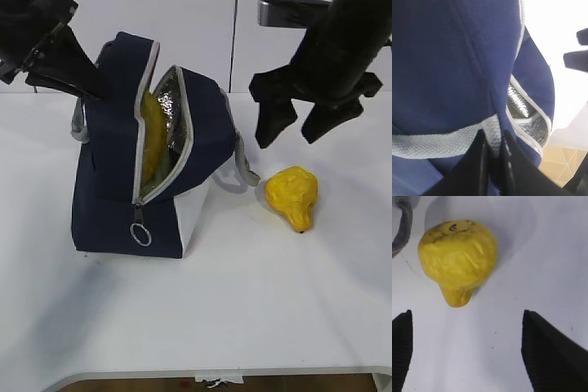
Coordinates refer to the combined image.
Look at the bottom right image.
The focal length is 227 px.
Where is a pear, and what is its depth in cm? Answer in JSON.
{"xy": [458, 259], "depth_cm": 18.8}
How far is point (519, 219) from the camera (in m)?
0.251
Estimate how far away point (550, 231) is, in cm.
24.7
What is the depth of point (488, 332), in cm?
27.2
